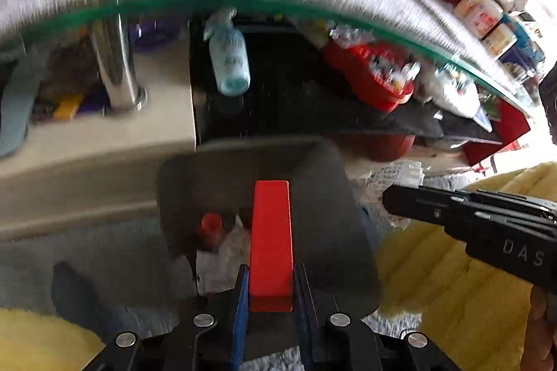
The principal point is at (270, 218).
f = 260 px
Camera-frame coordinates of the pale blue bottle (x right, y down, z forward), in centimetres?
(-5.0, -16.3, 25.1)
